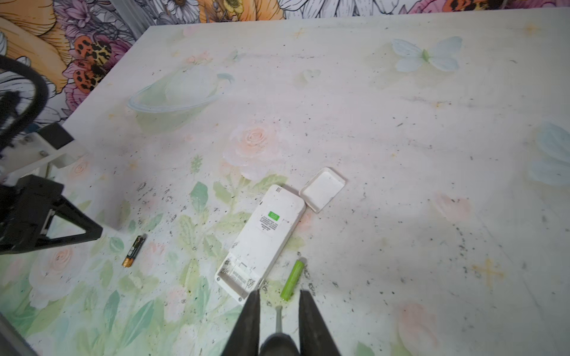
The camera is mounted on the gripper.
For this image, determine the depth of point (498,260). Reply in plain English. The distance between the lens and point (498,260) is 7.9 in.
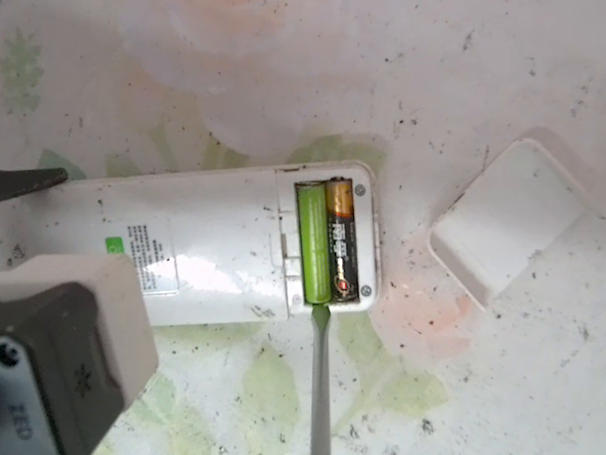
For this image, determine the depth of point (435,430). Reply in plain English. The distance between the lens and point (435,430) is 8.4 in.
